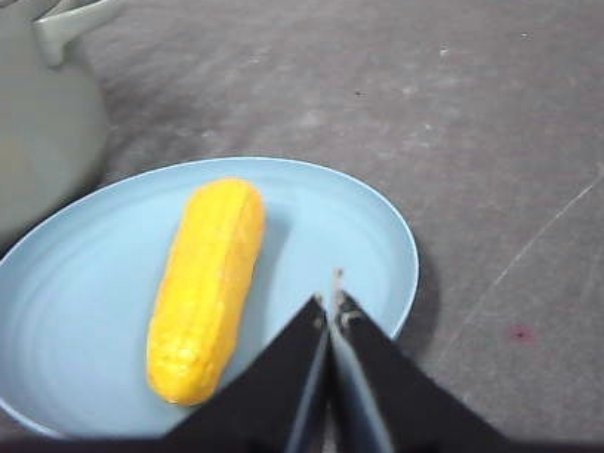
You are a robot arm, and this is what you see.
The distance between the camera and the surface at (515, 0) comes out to 26.0 inches.
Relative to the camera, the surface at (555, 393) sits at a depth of 10.5 inches.
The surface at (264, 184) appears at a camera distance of 15.3 inches.
